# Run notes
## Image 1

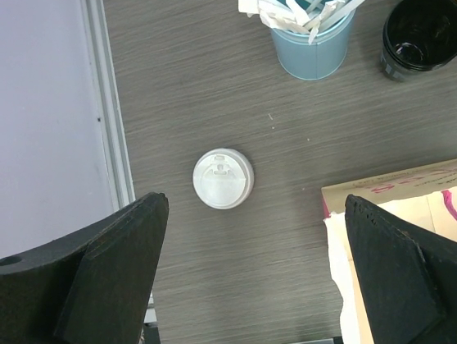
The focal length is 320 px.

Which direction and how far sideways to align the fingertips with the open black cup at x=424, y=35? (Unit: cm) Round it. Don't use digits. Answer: Twenty-two centimetres right
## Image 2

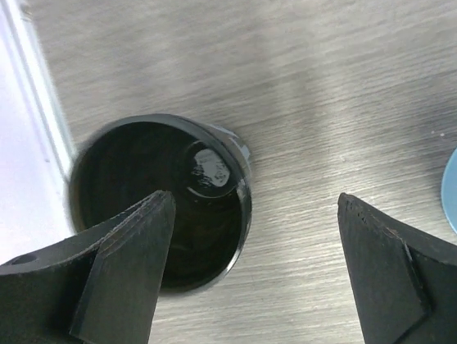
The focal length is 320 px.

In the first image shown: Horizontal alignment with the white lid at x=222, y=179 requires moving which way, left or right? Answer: Left
